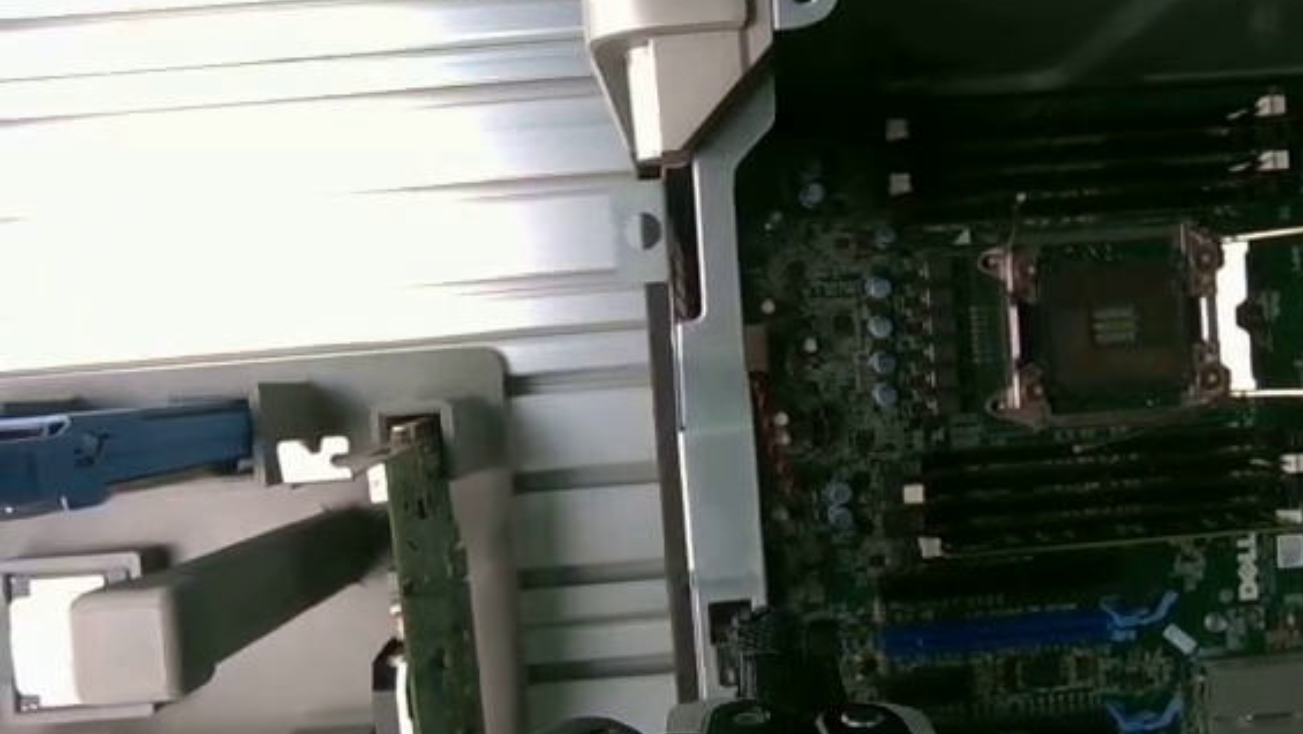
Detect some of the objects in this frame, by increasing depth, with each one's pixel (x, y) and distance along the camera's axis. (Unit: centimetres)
1. blue plastic part: [49, 462]; 22.5 cm
2. blue plastic part: [1029, 631]; 35.6 cm

